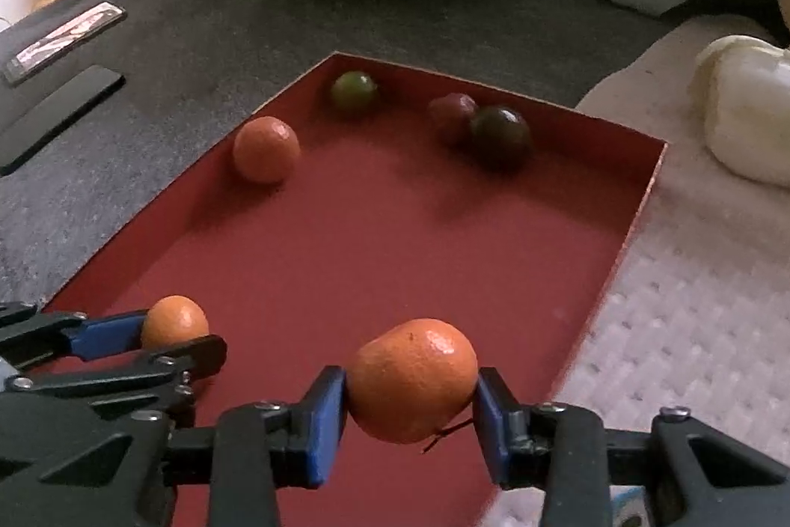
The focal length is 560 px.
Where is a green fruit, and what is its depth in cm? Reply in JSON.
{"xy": [356, 93], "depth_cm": 36.5}
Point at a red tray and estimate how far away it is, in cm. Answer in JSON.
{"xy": [384, 228], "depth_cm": 30.9}
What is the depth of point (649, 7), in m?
0.433
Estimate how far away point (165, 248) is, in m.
0.314
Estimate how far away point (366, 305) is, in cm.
27.7
